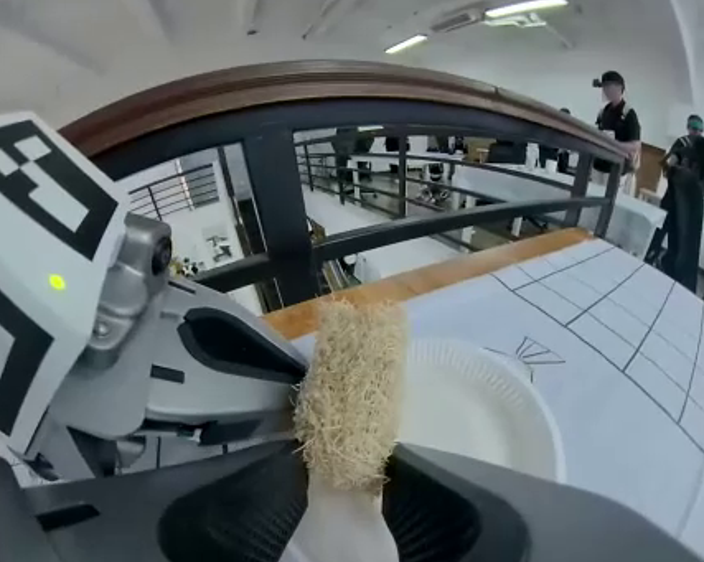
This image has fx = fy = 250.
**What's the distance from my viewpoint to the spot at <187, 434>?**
9.5 cm.

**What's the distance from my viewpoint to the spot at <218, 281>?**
32.3 cm.

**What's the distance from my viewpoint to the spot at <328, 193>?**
404.7 cm.

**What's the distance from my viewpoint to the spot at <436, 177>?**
337.7 cm.

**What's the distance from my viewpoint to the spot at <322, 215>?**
404.7 cm.

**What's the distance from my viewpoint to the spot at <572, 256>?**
33.0 cm.

